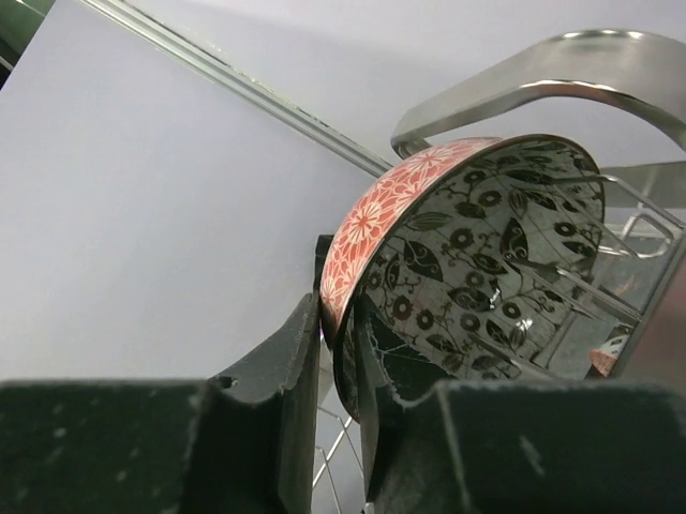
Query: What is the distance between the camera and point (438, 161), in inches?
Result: Around 5.3 inches.
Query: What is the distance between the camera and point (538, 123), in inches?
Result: Around 18.9 inches.
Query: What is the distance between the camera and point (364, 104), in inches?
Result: Around 25.8 inches.
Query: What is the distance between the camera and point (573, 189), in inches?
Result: Around 6.9 inches.
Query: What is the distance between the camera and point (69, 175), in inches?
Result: Around 28.7 inches.
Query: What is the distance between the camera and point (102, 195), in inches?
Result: Around 29.3 inches.
